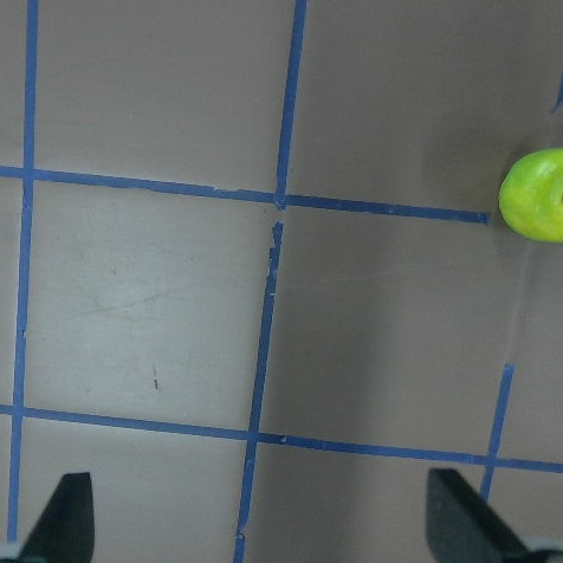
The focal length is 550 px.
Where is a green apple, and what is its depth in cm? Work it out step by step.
Position in the image: (545, 188)
Endpoints: (544, 150), (544, 240)
Apparent size = 240 - 150 = 90 px
Real size ≈ 7.5 cm
Depth = focal length × real size / apparent size = 550 × 7.5 / 90 = 45.8 cm
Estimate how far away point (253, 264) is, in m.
0.53
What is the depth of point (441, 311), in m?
0.53
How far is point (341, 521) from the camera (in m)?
0.57
